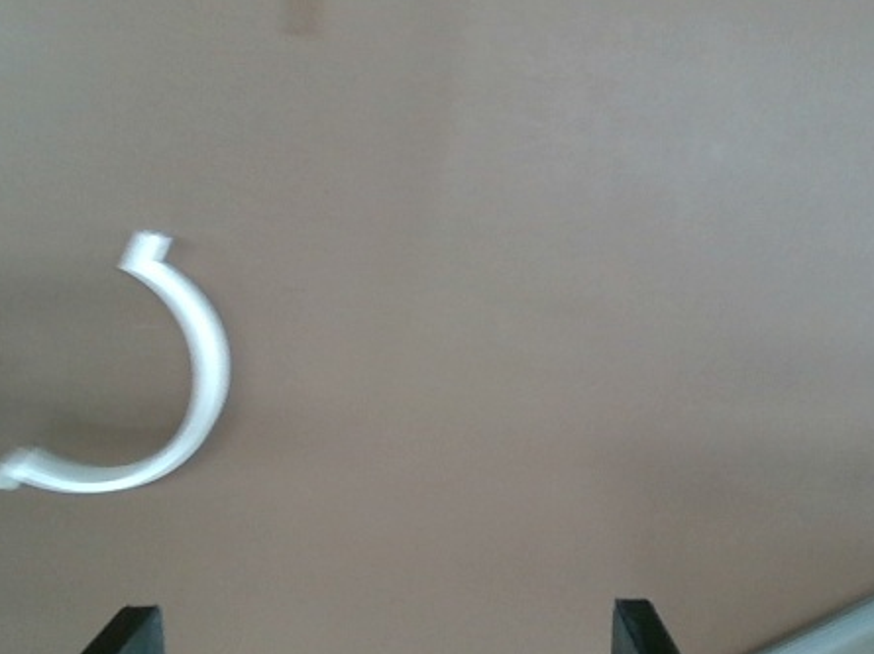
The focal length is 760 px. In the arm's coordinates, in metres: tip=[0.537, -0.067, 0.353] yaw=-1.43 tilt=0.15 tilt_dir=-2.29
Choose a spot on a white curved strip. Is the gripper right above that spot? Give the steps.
White curved strip: pixel (30, 466)
Spot straight below the gripper: (371, 318)
Error right in the image: about -0.226 m
Error up in the image: about -0.087 m
Image right, in the arm's axes = (cos(yaw), sin(yaw)) = (cos(-1.43), sin(-1.43)) = (0.140, -0.990)
Image up, in the arm's axes = (-sin(yaw), cos(yaw)) = (0.990, 0.140)
Move = error right * image right + error up * image up = -0.226 * (0.140, -0.990) + (-0.087) * (0.990, 0.140) = (-0.118, 0.212) m
Goal = tip + move = (0.537, -0.067) + (-0.118, 0.212) = (0.419, 0.145) m
Length of the move = sqrt((-0.118)^2 + 0.212^2) = 0.243 m
Lined up (within 0.02 m)? 0.243 >= 0.02, so no
